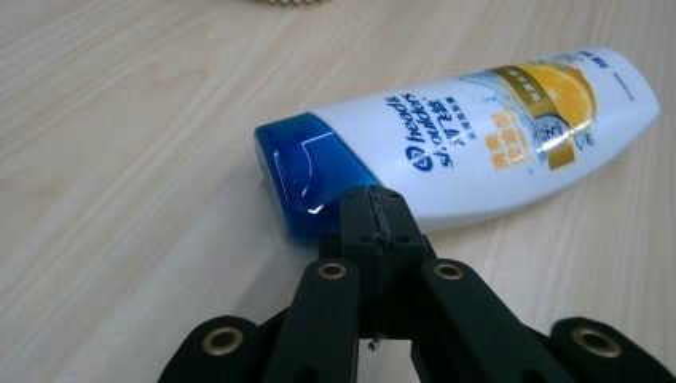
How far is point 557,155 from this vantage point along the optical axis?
133mm

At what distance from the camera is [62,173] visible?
0.446 feet

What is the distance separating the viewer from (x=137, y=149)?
5.70 inches

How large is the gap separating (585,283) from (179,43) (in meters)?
0.218

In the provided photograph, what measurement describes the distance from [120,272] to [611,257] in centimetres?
19.7

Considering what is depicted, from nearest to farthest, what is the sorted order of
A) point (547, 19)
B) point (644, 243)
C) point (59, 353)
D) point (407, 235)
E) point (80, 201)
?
point (407, 235)
point (59, 353)
point (80, 201)
point (644, 243)
point (547, 19)

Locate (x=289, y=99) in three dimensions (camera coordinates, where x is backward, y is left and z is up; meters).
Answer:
(-0.167, 0.024, 0.044)

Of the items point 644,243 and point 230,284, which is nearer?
point 230,284

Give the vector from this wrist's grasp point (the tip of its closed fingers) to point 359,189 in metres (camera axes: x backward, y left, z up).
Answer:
(0.016, 0.004, 0.008)

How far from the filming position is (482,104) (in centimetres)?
13.1

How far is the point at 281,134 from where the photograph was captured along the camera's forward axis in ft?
0.398

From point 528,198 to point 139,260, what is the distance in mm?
148

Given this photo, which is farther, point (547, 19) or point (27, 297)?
point (547, 19)

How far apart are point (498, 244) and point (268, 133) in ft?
0.340

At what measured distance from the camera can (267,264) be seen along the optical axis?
0.425 ft

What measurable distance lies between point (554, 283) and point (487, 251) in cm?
2.9

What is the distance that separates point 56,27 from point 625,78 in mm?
266

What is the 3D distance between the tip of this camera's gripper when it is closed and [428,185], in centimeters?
2.5

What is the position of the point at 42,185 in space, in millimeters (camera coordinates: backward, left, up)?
(-133, 114, 2)

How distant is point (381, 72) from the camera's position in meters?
0.183

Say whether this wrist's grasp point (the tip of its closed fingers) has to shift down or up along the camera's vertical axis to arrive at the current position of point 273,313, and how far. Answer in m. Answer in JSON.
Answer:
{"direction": "down", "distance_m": 0.035}

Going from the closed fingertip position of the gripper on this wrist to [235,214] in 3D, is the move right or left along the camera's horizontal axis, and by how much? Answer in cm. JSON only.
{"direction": "left", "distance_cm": 5.0}

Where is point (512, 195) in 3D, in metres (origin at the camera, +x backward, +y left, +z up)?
(-0.130, -0.066, -0.001)

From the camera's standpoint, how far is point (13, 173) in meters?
0.134

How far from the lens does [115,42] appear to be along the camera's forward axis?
171 millimetres

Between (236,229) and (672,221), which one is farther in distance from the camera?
(672,221)

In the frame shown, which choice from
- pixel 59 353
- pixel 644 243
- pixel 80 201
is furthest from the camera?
pixel 644 243
